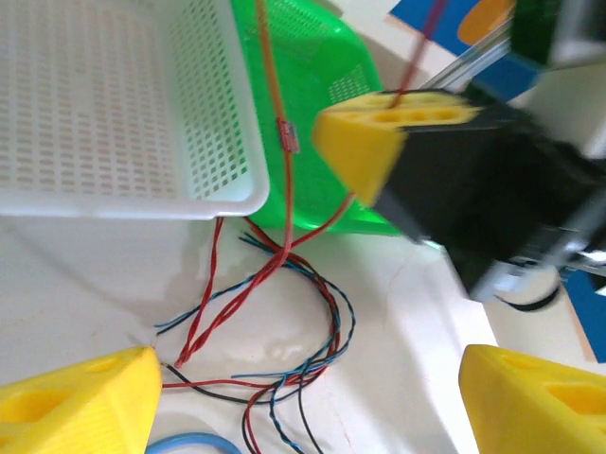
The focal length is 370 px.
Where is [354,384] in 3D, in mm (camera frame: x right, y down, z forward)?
(63, 195, 458)

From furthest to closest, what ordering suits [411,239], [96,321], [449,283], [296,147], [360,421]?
[449,283] > [296,147] > [360,421] > [96,321] > [411,239]

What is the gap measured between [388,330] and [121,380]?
0.497 metres

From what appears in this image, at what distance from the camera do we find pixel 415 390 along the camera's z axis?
0.521 m

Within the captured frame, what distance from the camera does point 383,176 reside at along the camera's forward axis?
147 millimetres

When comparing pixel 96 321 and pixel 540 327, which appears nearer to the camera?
pixel 96 321

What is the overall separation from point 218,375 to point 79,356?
123 millimetres

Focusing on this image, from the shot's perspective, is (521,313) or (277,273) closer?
(277,273)

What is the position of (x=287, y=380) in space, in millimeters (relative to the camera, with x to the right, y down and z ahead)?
(-17, 166, 400)

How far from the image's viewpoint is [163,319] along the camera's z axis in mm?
347

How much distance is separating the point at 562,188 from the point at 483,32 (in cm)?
78.9

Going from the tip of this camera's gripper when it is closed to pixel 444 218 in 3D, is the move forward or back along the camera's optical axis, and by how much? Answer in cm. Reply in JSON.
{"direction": "forward", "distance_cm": 6.7}

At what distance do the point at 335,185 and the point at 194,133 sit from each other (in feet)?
0.791

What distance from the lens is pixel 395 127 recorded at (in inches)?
5.57

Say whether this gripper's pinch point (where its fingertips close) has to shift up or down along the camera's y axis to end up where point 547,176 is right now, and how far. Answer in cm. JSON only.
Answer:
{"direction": "up", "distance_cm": 5.3}

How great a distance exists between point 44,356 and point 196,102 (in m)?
0.283

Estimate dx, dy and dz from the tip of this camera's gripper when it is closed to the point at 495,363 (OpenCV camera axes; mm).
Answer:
(39, -6, -16)

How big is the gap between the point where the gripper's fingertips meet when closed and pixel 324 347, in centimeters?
37.1

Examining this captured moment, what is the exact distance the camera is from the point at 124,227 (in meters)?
0.357

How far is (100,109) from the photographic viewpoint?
1.248ft

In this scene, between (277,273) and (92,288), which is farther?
(277,273)

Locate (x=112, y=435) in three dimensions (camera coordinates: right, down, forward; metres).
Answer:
(-0.038, 0.042, 0.074)

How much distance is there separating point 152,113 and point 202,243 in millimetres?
159

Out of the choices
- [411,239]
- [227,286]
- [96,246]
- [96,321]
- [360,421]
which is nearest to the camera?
[411,239]

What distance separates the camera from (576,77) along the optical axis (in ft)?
0.471

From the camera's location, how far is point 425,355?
1.853ft

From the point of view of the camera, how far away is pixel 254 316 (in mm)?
407
